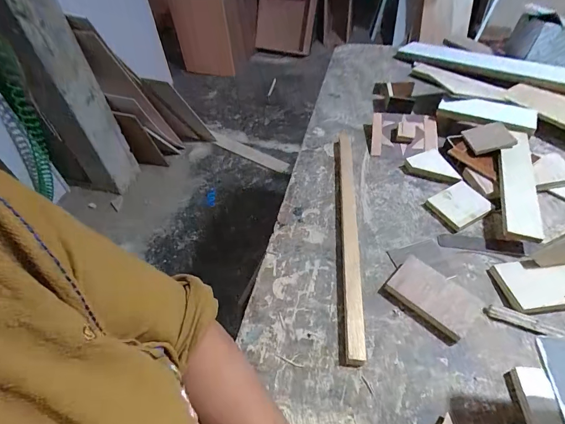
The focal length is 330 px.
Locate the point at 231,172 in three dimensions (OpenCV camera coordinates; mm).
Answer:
(-288, -227, 1878)

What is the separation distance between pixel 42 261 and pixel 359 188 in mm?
481

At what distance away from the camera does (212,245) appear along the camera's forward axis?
1.551 meters

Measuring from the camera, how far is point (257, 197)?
1.649 metres

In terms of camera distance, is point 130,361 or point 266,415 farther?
point 266,415

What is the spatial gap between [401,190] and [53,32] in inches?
56.54

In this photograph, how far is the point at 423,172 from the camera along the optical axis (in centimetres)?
59.0

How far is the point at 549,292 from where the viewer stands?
42.8 centimetres

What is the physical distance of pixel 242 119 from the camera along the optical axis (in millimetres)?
2164

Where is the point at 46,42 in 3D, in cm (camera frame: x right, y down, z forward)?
(-90.7, -65.3, 126.3)

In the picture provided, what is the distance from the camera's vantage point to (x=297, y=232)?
1.723 feet

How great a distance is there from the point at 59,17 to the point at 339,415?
1613 millimetres

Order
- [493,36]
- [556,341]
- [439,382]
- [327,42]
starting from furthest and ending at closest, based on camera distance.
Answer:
1. [327,42]
2. [493,36]
3. [439,382]
4. [556,341]

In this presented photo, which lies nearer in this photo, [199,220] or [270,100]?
[199,220]

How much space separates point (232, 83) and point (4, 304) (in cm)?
227.2

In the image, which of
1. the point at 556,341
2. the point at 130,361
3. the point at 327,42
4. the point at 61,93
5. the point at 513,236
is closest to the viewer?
the point at 130,361

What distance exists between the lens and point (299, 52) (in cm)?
230.4

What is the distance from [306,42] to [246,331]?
7.152 feet

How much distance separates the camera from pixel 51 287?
0.573 ft

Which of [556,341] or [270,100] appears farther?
[270,100]

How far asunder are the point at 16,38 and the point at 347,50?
3.938ft

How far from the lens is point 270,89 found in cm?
218.8

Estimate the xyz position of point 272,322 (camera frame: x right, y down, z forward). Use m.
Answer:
(-0.013, 0.144, 0.433)
